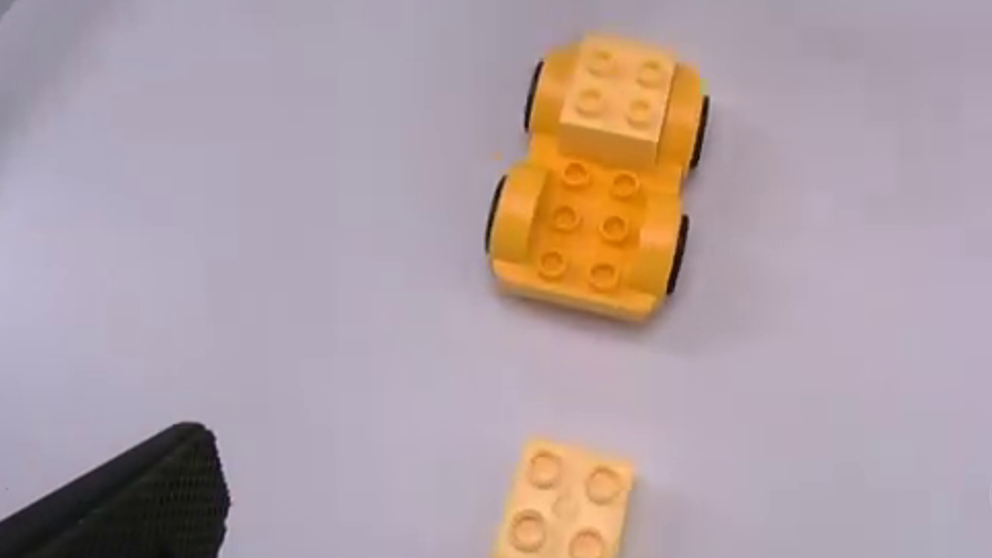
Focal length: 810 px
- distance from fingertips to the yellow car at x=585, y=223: 0.160 m
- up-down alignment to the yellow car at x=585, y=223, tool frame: down by 0.053 m
